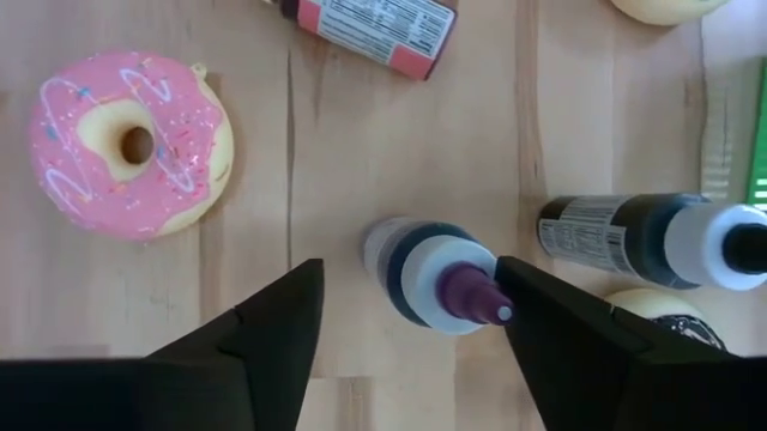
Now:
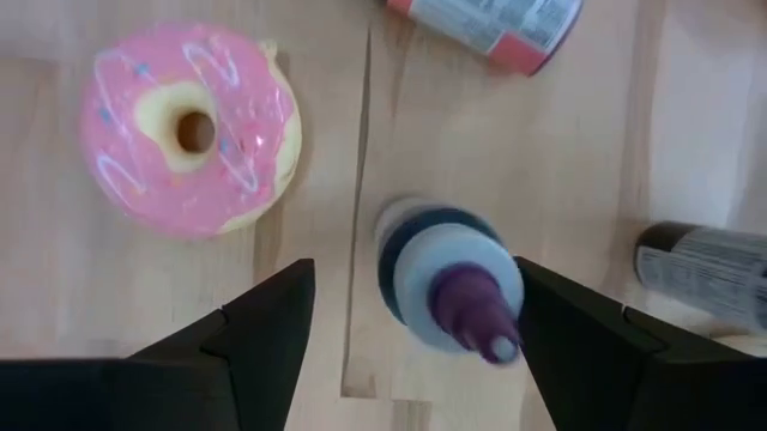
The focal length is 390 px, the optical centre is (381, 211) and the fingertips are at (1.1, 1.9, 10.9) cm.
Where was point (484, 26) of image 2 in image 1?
[379, 41]
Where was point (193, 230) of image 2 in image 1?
[137, 229]
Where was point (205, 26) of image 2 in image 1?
[140, 52]
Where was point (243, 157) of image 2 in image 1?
[179, 162]
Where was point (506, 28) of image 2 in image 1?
[397, 41]
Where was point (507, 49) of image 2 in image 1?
[401, 59]
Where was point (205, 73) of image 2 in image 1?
[140, 92]
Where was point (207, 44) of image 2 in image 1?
[142, 67]
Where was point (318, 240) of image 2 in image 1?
[257, 237]
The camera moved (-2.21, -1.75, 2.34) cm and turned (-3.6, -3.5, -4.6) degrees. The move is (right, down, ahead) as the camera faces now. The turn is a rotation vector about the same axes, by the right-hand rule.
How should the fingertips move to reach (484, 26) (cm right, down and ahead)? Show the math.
In image 1: (379, 41)
Lens distortion: small
With the camera's turn undone = (379, 41) rotated by (3.6, 3.5, 4.6) degrees = (418, 12)
Parallax in x = 418 − 484 = -66 px
Pixels from centre = 418 − 381 = 37 px
Depth = (focal length × move right − pixels from centre × move ahead) / parallax = (390 × (-2.21) − 37 × 2.34) / (-66) = (-861.9 − 86.58) / (-66) = -948.48 / (-66) = 14.4 cm
Right of the camera = (x − centre x) × depth / focal length = (484 − 381) × 14.4 / 390 = 3.8 cm
Down from the camera = (y − centre y) × depth / focal length = (26 − 211) × 14.4 / 390 = -6.8 cm
Offset = (right, down, depth) − fingertips = (3.8, -6.8, 14.4) − (1.1, 1.9, 10.9) = (2.7, -8.7, 3.5) cm
Between the fingers? no
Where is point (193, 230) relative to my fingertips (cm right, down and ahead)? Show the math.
In image 1: (137, 229)
Lens distortion: small
With the camera's turn undone = (137, 229) rotated by (3.6, 3.5, 4.6) degrees = (169, 186)
Parallax in y = 186 − 230 = -44 px
Pixels from centre = 186 − 211 = -25 px
Depth = (focal length × move down − pixels from centre × move ahead) / parallax = (390 × (-1.75) − (-25) × 2.34) / (-44) = (-682.5 − (-58.5)) / (-44) = -624 / (-44) = 14.2 cm
Right of the camera = (x − centre x) × depth / focal length = (193 − 381) × 14.2 / 390 = -6.8 cm
Down from the camera = (y − centre y) × depth / focal length = (230 − 211) × 14.2 / 390 = 0.7 cm
Offset = (right, down, depth) − fingertips = (-6.8, 0.7, 14.2) − (1.1, 1.9, 10.9) = (-7.9, -1.2, 3.3) cm
Between the fingers? no
